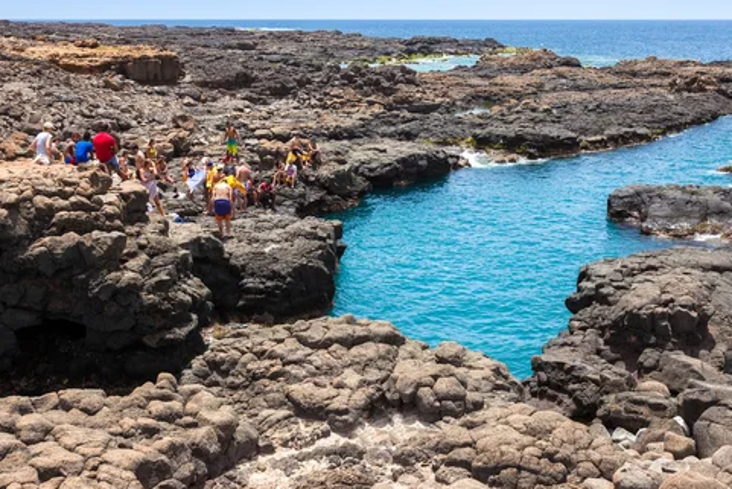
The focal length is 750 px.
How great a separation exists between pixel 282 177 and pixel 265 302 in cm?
1634

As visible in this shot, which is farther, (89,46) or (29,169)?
(89,46)

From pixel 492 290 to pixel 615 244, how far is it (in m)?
9.40

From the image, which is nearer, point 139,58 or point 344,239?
point 344,239

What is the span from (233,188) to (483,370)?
16.6m

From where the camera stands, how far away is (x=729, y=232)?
120 feet

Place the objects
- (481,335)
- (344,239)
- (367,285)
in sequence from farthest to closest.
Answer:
1. (344,239)
2. (367,285)
3. (481,335)

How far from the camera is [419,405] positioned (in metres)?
18.3

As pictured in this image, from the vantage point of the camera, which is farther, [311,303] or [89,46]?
[89,46]

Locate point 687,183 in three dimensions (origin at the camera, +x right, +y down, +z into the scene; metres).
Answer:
(21.08, -3.99, 48.55)

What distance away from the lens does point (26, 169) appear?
68.5ft

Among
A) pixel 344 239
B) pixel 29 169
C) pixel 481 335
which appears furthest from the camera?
pixel 344 239

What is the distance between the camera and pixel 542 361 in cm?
2178

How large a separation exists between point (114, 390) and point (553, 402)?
11.9 metres

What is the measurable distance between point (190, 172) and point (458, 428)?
26.1 meters

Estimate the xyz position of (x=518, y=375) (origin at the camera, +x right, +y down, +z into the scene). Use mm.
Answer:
(4925, 4231, 24158)

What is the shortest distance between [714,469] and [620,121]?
5719cm

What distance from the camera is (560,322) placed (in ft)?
91.7

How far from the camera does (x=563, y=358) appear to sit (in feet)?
71.3

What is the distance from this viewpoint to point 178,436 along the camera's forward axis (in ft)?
52.2

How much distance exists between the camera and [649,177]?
168 ft

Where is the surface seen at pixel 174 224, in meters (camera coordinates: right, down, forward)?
(-6.83, -0.71, 26.78)

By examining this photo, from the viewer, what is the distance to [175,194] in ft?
120
